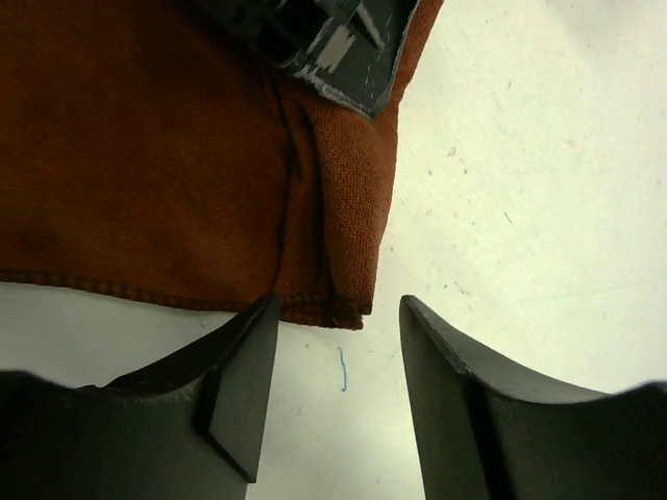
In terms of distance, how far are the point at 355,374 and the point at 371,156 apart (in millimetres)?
114

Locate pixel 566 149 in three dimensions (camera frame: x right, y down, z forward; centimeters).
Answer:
(15.9, -7.6, 28.7)

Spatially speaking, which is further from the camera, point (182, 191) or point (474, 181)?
point (474, 181)

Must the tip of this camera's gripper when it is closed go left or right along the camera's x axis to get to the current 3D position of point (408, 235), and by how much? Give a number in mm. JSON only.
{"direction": "right", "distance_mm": 37}

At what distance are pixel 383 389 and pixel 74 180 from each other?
17.3 cm

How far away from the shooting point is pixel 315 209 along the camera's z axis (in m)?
0.170

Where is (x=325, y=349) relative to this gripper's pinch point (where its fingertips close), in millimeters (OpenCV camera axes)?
(-7, 28, 53)

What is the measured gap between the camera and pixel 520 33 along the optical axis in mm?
252

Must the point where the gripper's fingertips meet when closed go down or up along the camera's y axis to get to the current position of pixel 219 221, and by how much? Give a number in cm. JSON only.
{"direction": "up", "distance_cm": 3.2}

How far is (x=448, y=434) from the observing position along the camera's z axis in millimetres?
85

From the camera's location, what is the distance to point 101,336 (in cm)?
15.2

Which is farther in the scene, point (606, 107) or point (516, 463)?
point (606, 107)

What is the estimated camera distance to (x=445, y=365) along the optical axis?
87 millimetres

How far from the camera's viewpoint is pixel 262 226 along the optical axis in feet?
0.556

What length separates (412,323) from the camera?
0.130m

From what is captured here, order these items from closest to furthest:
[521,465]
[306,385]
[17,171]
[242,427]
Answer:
[521,465] → [242,427] → [17,171] → [306,385]

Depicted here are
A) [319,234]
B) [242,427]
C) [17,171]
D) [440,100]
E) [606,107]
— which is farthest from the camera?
[606,107]

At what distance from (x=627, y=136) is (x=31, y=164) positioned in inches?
15.39

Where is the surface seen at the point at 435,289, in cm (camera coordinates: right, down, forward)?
(5.3, 1.9, 23.6)

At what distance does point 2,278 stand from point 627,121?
1.340 feet

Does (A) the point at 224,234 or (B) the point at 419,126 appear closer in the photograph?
(A) the point at 224,234

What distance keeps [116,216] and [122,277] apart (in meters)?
0.023

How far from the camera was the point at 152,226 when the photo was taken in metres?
0.151

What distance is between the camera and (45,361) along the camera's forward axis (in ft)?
0.472

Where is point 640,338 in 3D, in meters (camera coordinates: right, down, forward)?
(0.274, 0.075, 0.371)

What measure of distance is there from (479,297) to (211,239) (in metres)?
0.170

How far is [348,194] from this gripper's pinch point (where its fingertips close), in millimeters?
42
